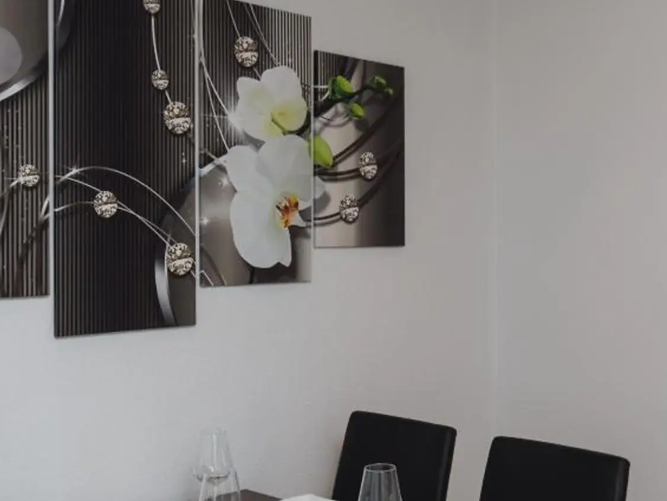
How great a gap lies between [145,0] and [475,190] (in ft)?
5.16

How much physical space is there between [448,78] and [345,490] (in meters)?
1.61

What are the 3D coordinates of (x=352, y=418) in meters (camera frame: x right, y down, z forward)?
(0.06, 0.51, 2.91)

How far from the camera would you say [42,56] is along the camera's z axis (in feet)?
7.96

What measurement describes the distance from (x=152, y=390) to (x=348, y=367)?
77cm

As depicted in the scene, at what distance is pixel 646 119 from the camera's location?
3296mm

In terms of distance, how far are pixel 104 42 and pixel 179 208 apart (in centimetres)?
48

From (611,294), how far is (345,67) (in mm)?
1245

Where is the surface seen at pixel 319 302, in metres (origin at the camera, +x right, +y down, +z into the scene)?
(-0.04, 0.17, 3.11)

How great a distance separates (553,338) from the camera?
3.58 metres

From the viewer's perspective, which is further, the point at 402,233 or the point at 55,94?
the point at 402,233

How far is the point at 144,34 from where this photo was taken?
103 inches

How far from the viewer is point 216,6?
281 cm

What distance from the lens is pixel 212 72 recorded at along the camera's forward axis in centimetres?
279

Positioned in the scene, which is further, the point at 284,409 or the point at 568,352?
the point at 568,352

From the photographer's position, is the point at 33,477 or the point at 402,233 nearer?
the point at 33,477

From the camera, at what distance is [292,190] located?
9.85 ft

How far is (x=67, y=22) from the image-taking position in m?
2.47

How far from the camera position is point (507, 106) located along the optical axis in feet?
12.3

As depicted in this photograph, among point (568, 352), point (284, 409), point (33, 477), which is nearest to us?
point (33, 477)

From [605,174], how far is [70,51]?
190cm

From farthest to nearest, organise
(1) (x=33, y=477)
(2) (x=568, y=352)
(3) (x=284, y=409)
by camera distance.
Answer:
(2) (x=568, y=352), (3) (x=284, y=409), (1) (x=33, y=477)

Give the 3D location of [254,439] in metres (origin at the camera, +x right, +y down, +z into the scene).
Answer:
(-0.23, 0.57, 2.91)
